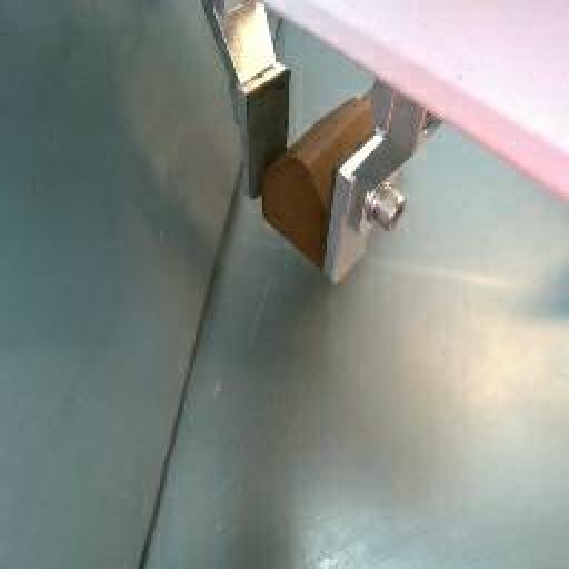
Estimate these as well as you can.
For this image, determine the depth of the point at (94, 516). approx. 4.4 inches
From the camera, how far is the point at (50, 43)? approx. 5.2 inches
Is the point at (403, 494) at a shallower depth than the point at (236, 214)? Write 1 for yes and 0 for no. 1
